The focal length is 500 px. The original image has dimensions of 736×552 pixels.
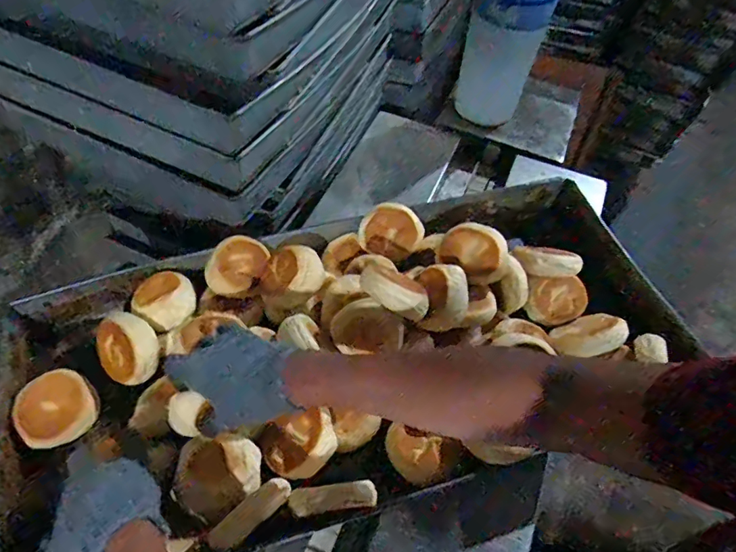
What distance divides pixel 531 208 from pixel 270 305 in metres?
0.428

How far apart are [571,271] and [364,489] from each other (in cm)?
39.2

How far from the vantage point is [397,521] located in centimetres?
55.8

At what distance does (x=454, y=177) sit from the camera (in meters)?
0.957

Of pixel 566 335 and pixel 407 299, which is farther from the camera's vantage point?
pixel 566 335

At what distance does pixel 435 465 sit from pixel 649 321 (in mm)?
406

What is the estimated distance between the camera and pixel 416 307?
1.897 feet

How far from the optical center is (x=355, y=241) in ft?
2.384

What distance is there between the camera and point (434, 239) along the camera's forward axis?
2.350 ft

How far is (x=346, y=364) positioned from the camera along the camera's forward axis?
59.3 cm

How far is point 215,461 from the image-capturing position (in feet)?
1.698

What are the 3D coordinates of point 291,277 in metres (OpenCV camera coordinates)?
(-0.099, 0.002, 0.641)

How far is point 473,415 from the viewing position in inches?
23.02

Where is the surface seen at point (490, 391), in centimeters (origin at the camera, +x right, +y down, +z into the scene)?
(14.6, 13.7, 59.3)

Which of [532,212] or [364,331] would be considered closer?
[364,331]

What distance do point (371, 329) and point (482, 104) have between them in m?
0.644

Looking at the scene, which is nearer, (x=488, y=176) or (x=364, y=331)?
(x=364, y=331)

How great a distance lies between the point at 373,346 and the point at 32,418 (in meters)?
0.390

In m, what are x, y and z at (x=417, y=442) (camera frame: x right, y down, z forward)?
(0.057, 0.190, 0.570)

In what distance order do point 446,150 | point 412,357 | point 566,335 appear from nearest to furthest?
point 412,357
point 566,335
point 446,150

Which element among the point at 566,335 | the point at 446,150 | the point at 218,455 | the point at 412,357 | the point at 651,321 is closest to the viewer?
the point at 218,455

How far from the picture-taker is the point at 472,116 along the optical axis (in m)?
1.048

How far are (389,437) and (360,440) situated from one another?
0.034m
